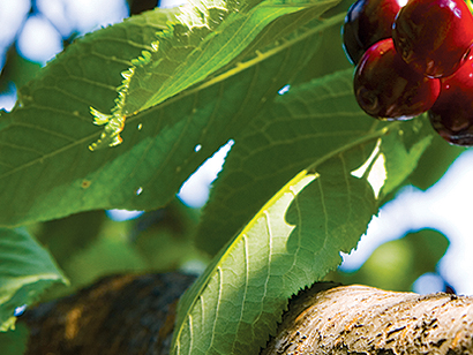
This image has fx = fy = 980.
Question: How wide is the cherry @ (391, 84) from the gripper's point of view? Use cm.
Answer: 2.3 cm.

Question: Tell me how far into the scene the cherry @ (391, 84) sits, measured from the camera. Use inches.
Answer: 10.3 in.

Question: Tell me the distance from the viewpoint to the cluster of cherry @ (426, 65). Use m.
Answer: 0.256 m.

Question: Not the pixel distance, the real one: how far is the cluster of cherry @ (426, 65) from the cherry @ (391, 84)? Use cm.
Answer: 1.2 cm.

